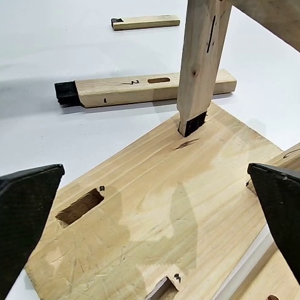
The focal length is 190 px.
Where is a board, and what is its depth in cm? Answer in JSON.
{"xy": [195, 199], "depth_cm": 16.9}
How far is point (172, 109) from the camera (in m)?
0.269
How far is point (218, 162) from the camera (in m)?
0.193
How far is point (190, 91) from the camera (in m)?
0.177
